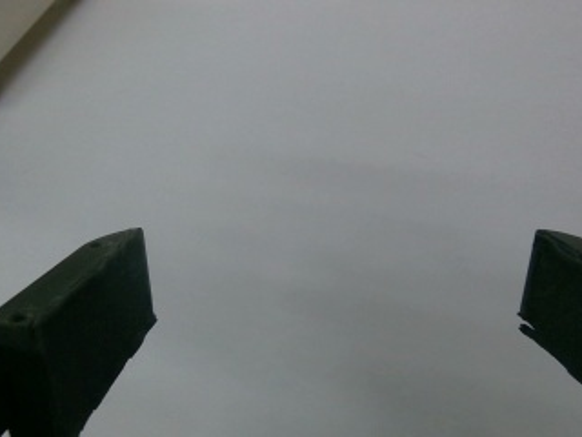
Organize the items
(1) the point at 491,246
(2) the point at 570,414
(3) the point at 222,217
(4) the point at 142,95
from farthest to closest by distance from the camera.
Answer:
(4) the point at 142,95, (3) the point at 222,217, (1) the point at 491,246, (2) the point at 570,414

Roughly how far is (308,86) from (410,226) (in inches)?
4.09

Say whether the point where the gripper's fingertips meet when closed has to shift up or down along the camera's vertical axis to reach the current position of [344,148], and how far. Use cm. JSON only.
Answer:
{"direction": "up", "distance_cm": 4.1}

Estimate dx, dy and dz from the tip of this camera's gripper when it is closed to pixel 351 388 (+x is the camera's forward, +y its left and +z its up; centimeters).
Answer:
(2.5, -0.9, -5.3)

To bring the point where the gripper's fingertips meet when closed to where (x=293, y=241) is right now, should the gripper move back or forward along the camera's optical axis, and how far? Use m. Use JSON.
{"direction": "forward", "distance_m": 0.059}

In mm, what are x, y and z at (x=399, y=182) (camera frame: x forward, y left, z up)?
(179, -49, 16)

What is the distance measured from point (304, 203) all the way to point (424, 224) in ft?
0.175

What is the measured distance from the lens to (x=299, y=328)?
0.151m

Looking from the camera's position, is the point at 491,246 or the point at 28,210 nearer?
the point at 491,246

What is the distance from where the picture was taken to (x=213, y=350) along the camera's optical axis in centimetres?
15.1

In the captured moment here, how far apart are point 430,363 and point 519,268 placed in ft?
0.172

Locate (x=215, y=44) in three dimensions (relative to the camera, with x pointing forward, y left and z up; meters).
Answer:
(0.254, 0.048, 0.112)

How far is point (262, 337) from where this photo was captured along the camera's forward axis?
0.495ft

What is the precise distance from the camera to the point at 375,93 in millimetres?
211

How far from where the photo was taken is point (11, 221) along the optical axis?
19.9 centimetres

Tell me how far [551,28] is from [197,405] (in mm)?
265

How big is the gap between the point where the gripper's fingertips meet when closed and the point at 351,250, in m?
0.055

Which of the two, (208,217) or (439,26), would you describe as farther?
(439,26)

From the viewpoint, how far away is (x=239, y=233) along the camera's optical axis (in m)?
0.177

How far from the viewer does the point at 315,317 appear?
0.499 feet

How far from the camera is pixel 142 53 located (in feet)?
0.853

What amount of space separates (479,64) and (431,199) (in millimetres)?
95

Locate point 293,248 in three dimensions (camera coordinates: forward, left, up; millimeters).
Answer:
(169, -1, -13)

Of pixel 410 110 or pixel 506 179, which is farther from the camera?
pixel 410 110

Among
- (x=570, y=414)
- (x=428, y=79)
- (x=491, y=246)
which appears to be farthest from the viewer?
(x=428, y=79)

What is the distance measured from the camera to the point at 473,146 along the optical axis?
18.4 centimetres

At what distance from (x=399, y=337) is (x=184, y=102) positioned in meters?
0.172
